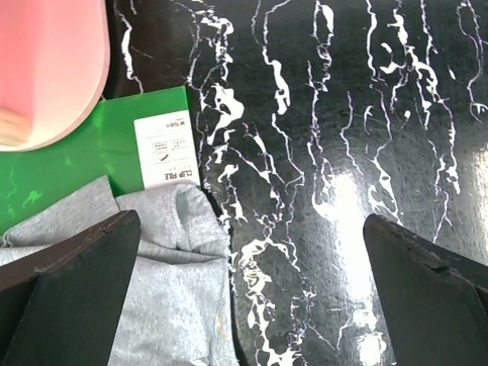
**Question:** If the green clip file @ [54, 157] were slid straight up to the top edge of the photo, would it still be in the left half?
**Answer:** yes

**Question:** Seen from the wrist camera, if the arm fetches the green clip file @ [54, 157] and brings it back to the gripper's starting point, is the trip back a move to the left?
**Answer:** no

